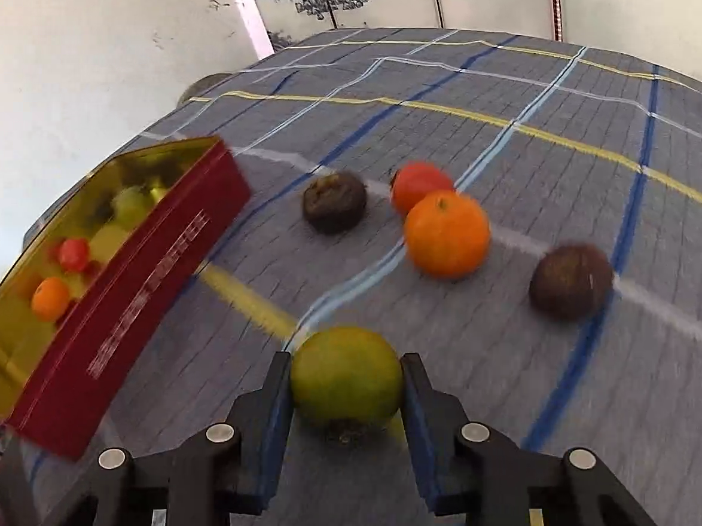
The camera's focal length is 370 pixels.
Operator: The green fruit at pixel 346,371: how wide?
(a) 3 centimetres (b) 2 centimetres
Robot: a
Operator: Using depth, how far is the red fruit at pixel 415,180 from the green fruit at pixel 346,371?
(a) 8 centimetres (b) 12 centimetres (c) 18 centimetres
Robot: b
